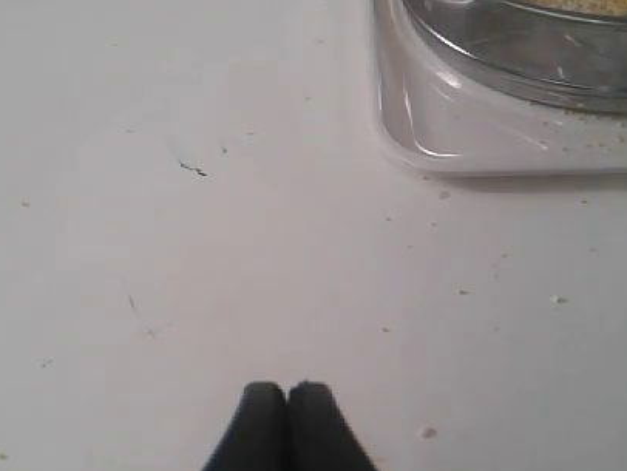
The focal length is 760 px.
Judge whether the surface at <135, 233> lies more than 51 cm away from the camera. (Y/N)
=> N
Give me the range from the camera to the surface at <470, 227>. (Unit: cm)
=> 28.9 cm
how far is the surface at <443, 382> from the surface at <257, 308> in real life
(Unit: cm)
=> 6.8 cm
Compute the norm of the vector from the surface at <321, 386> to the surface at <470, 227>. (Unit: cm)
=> 9.0 cm
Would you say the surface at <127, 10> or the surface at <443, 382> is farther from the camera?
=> the surface at <127, 10>
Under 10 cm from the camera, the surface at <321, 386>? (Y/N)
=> N
